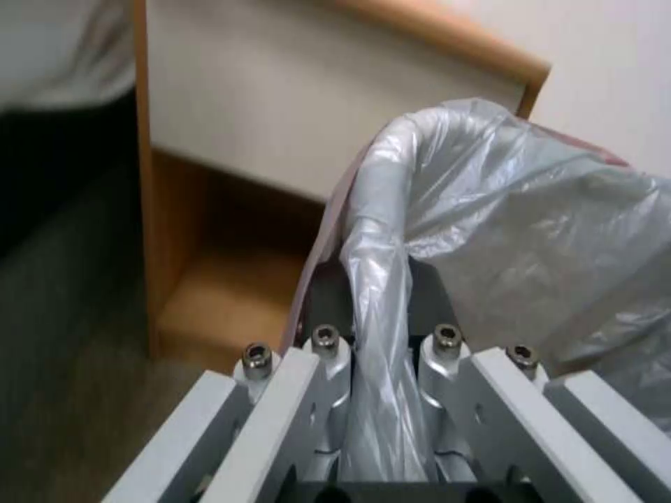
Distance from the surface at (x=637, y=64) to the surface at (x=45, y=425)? roughly 101.9 centimetres
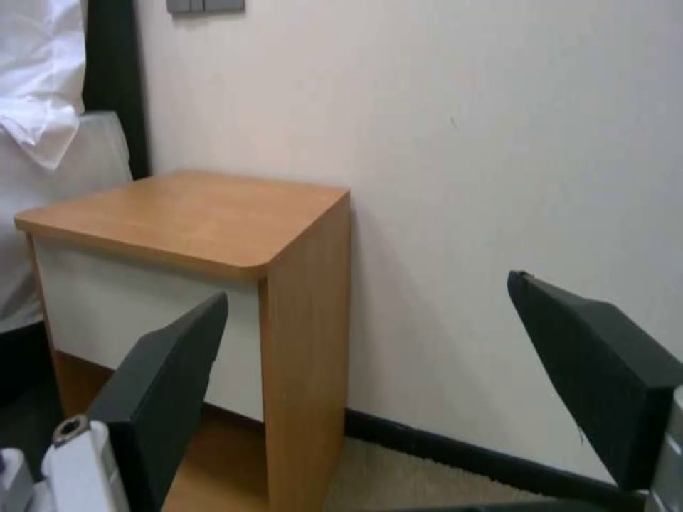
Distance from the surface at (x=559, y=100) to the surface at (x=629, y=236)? roughly 20.2 centimetres
